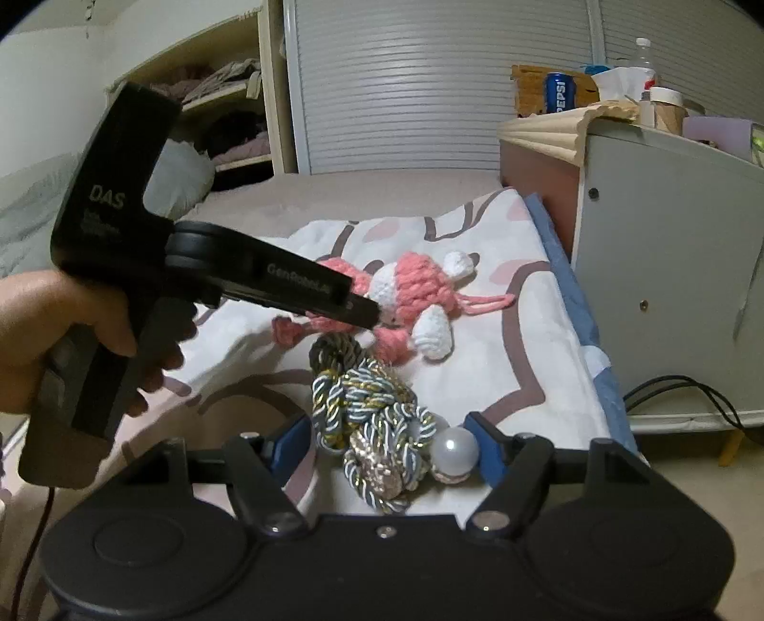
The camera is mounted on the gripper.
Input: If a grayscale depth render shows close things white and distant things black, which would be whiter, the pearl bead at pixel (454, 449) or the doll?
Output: the pearl bead
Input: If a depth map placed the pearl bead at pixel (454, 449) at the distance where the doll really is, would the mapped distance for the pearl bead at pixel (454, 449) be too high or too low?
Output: too high
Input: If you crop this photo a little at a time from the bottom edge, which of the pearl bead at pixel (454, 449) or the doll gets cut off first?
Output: the pearl bead
